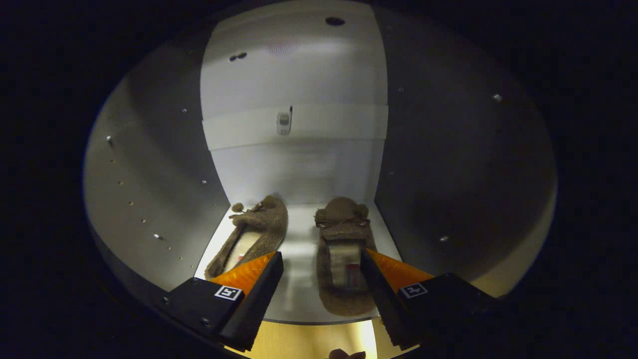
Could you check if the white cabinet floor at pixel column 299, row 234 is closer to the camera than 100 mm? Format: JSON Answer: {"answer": false}
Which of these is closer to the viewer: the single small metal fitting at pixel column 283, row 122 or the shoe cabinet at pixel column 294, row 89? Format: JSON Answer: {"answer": "shoe cabinet"}
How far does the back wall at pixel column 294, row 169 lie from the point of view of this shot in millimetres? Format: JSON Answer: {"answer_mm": 307}
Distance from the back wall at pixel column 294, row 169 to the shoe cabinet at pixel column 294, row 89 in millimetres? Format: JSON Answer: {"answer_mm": 167}
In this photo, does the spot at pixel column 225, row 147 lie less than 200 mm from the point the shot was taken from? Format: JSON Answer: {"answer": false}
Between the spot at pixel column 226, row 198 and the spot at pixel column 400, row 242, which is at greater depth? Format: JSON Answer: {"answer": "spot at pixel column 226, row 198"}
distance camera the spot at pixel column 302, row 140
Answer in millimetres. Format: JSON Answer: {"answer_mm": 271}
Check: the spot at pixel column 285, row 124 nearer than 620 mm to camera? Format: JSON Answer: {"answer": true}
